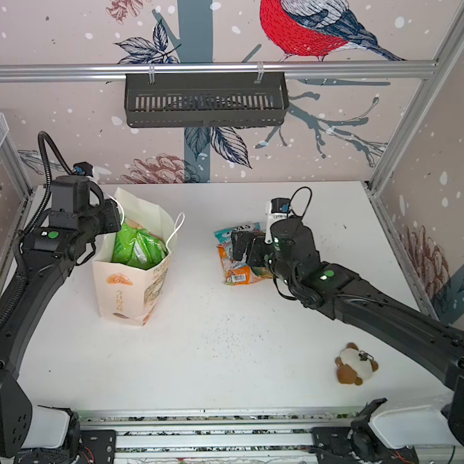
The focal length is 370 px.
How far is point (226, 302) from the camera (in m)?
0.96
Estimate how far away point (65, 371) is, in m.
0.85
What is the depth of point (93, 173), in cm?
73.7
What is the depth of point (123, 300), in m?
0.81
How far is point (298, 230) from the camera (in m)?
0.59
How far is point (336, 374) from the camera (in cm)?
82.6
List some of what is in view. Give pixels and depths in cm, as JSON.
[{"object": "black hanging metal shelf", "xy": [182, 102], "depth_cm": 107.0}]
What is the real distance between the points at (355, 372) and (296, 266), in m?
0.39
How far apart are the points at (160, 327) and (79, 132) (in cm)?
62.7
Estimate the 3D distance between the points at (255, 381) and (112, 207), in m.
0.52
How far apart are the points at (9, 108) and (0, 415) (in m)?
0.89
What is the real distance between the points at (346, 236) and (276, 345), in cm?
42.5
